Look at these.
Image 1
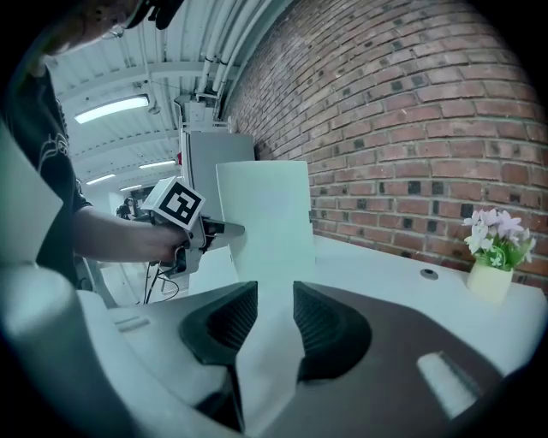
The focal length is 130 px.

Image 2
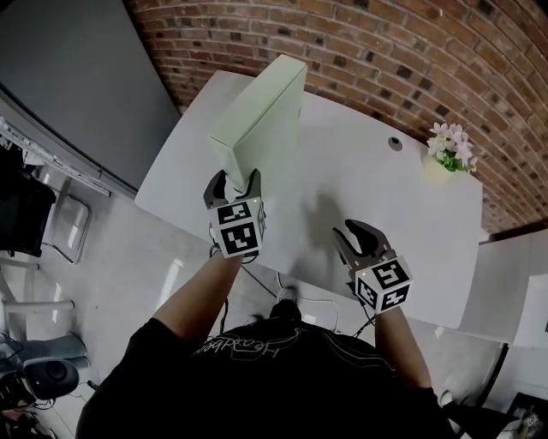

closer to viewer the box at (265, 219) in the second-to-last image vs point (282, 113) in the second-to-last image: the box at (265, 219) in the second-to-last image
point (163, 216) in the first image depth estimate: 15.6 centimeters
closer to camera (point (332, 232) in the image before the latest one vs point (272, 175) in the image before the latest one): point (272, 175) in the image before the latest one
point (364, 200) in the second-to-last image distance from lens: 44.5 centimeters
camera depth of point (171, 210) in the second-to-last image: 16.5 centimeters
